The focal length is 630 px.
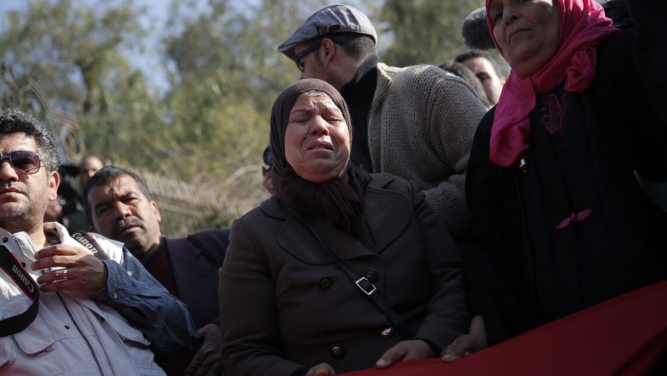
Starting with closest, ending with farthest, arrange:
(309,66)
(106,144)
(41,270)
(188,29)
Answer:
1. (41,270)
2. (309,66)
3. (106,144)
4. (188,29)

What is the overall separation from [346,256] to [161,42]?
87.2 feet

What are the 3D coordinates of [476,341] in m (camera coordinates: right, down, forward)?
(0.54, 0.58, 2.40)

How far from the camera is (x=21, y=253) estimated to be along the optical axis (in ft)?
9.86

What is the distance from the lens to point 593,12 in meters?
2.55

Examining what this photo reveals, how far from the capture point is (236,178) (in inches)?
494

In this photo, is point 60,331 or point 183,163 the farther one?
point 183,163

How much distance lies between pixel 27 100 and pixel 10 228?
13.2ft

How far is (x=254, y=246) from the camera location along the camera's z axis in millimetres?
2712

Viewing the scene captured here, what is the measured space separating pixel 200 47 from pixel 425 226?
26.8 meters

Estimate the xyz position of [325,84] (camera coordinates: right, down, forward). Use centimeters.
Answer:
(-4, -49, 297)

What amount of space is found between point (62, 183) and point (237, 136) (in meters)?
11.7

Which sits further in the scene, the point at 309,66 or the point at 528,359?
the point at 309,66

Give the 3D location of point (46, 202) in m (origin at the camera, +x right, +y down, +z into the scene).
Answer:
(-1.50, 0.08, 3.26)

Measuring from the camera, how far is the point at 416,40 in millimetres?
16822

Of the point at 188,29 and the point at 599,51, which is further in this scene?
the point at 188,29

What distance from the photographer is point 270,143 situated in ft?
9.91

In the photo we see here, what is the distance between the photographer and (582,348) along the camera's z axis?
76.6 inches

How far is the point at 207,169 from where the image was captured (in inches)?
588

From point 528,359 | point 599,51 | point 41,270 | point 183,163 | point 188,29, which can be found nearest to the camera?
point 528,359

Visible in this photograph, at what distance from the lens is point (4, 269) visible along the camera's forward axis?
276 centimetres

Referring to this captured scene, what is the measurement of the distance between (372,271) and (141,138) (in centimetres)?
1727

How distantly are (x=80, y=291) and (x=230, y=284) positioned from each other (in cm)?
79
